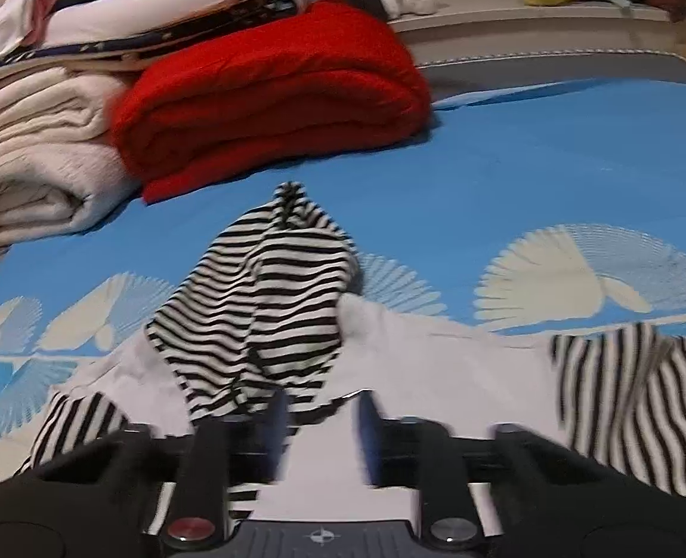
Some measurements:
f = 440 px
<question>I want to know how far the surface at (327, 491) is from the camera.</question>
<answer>29.9 centimetres</answer>
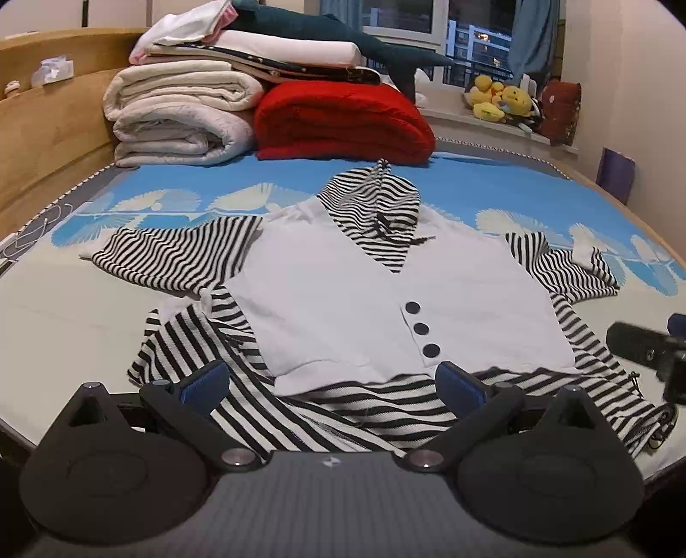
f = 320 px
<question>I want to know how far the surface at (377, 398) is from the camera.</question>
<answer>28.8 centimetres</answer>
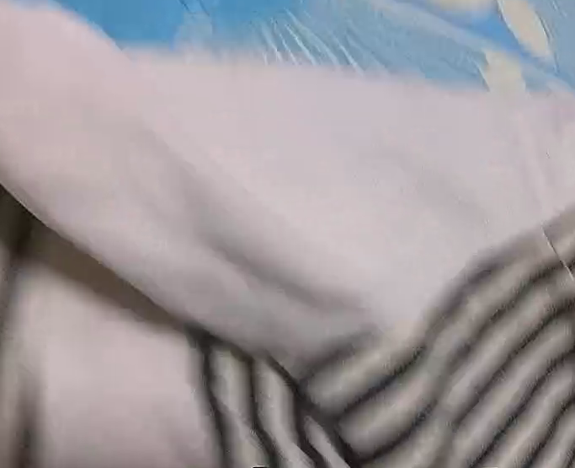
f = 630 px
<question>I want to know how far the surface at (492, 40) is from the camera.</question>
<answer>29.8 centimetres</answer>
